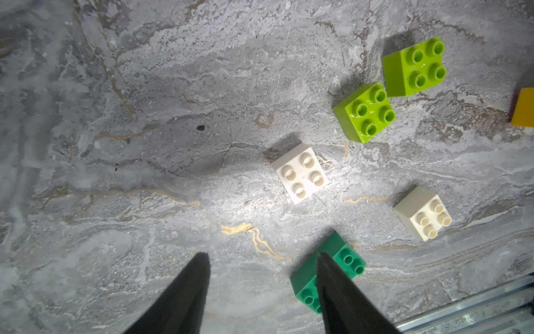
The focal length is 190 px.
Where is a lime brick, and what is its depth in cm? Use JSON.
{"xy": [414, 68], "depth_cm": 13.8}
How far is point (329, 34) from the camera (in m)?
0.14
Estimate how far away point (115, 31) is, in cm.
12.5
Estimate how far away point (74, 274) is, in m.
0.16
